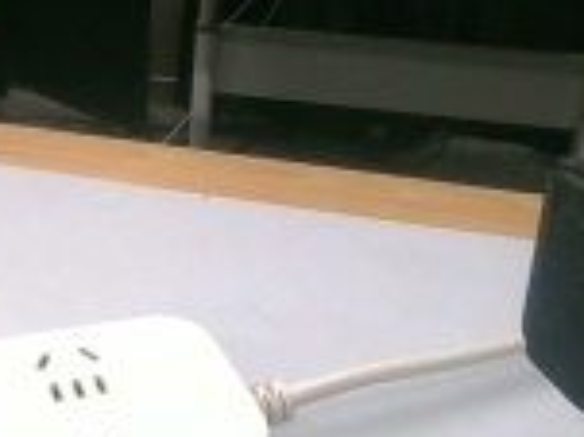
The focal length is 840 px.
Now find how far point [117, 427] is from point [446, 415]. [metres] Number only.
0.123
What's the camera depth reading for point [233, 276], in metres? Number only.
0.354
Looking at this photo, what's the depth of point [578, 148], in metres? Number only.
1.670
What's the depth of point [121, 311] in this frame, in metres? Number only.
0.319
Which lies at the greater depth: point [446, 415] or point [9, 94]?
point [9, 94]
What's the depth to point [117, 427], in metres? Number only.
0.219
